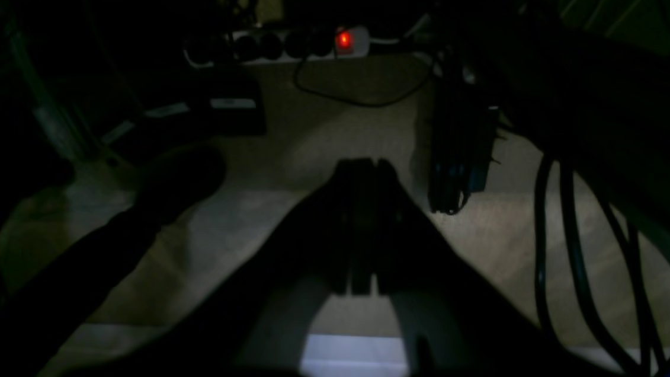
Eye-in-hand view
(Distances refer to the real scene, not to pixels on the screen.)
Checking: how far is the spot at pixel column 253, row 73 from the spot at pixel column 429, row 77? ~35.2 cm
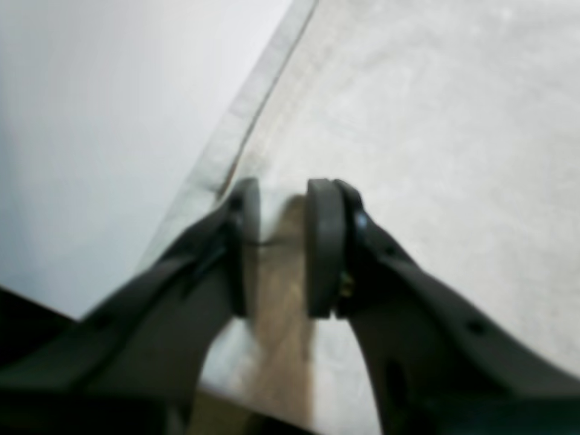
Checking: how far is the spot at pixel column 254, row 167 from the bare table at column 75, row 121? ~6.9 cm
